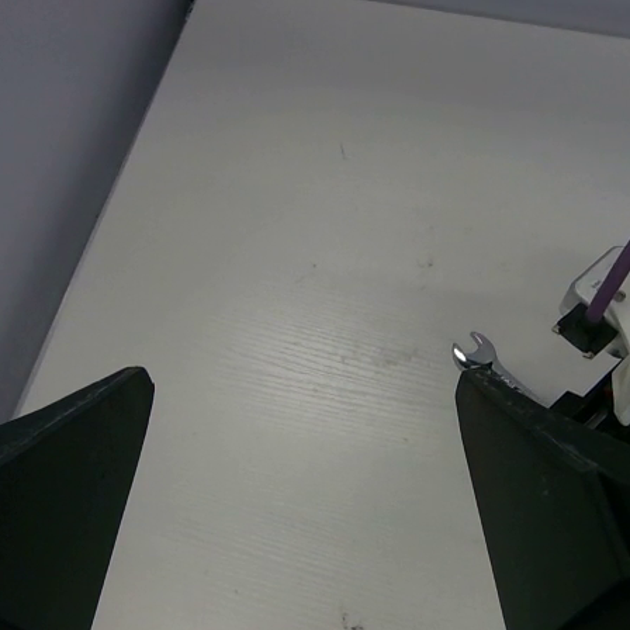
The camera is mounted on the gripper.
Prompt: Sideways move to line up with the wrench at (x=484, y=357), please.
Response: 12.8 cm to the right or so.

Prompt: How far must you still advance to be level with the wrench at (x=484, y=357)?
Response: About 16.1 cm.

